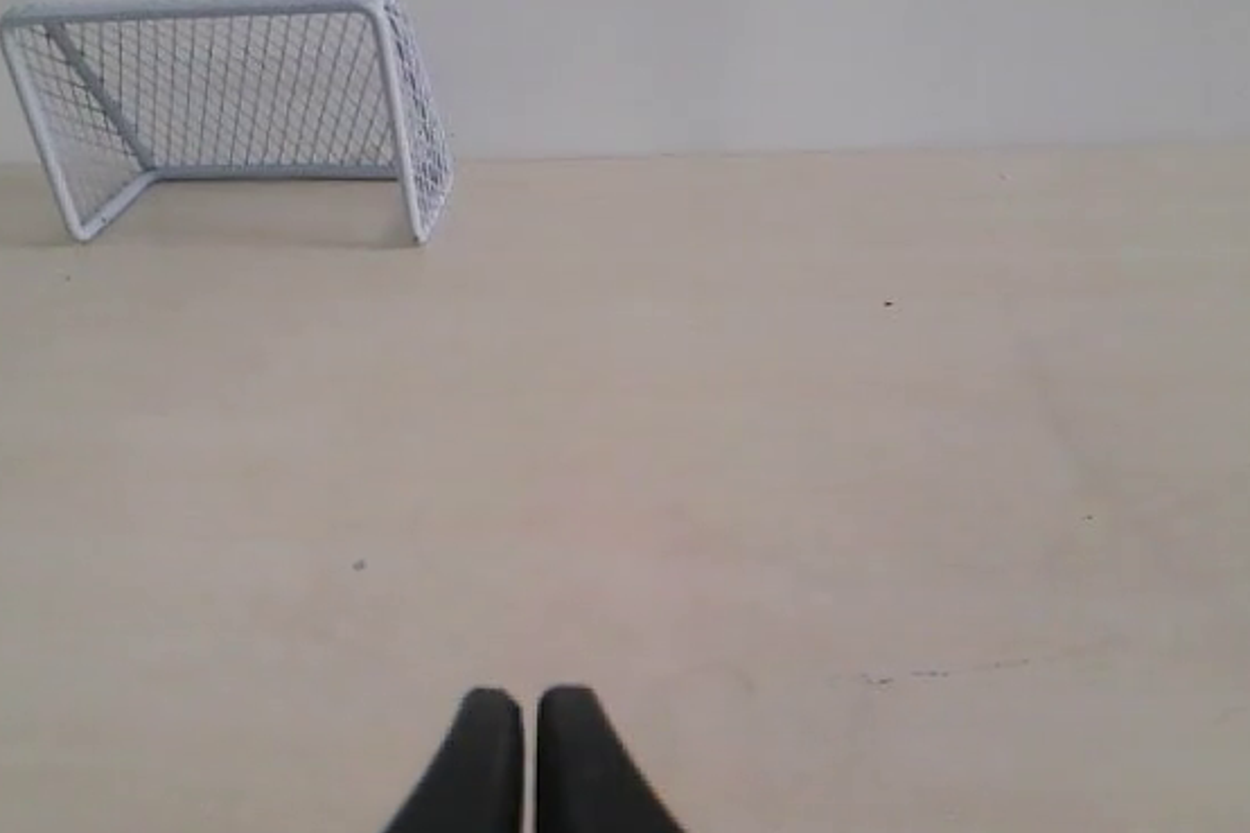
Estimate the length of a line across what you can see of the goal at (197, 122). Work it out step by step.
Actual span ≈ 21.3 cm
Edges: (31, 129), (437, 114)
Span in pixels = √((437 − 31)² + (129 − 114)²) = 406 px
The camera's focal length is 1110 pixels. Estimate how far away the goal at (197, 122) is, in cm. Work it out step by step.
Depth = focal length × actual span / span in pixels = 1110 × 21.3 / 406 = 58.2 cm
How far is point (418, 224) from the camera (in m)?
0.594
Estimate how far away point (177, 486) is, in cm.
44.6
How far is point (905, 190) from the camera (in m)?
0.604
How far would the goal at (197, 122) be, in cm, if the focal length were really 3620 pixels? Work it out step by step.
Depth = focal length × actual span / span in pixels = 3620 × 21.3 / 406 = 189.9 cm
